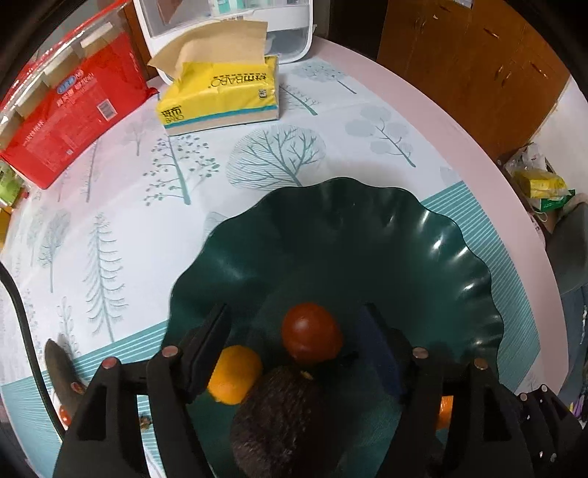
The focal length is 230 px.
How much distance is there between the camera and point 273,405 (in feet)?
0.267

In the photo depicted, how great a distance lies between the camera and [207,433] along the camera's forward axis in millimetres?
99

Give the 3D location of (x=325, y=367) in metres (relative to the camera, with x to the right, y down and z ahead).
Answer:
(0.021, 0.075, 0.129)

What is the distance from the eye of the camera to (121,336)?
140 mm

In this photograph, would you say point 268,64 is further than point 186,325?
Yes

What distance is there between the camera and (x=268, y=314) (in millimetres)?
144

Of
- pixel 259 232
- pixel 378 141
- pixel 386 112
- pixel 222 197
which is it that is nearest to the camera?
pixel 259 232

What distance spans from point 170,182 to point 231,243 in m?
0.114

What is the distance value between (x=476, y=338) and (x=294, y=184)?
7.74 inches

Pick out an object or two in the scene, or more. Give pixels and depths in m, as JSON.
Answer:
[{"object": "round red tomato", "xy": [311, 337], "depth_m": 0.113}, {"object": "dark green scalloped bowl", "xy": [368, 235], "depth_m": 0.156}, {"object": "yellow tissue pack", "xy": [221, 96], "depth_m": 0.181}, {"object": "dark avocado", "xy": [283, 416], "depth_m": 0.076}]

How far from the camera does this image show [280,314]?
0.470ft

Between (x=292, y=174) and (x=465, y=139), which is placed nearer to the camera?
(x=292, y=174)

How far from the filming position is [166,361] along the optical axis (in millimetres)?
66

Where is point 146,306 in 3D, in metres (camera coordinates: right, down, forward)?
(-0.118, 0.046, 0.150)

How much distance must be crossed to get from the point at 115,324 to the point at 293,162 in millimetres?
218

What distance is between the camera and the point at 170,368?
2.50 inches

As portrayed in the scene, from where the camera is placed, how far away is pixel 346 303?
14.4 cm

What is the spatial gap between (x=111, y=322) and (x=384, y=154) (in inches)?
12.00
